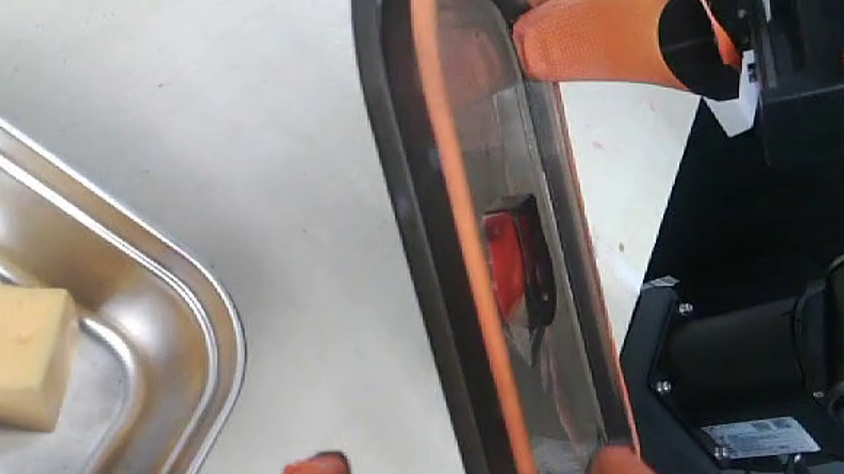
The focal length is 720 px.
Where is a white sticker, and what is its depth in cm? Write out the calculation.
Location: (751, 435)
Endpoints: (713, 443), (809, 433)
Size in the image = √((809 − 713)² + (443 − 433)²) = 97 px
Actual size ≈ 6.2 cm
Depth = focal length × actual size ÷ size in the image = 720 × 6.2 ÷ 97 = 46.0 cm
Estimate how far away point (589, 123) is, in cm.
53.6
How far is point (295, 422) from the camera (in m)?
0.30
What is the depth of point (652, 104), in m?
0.62
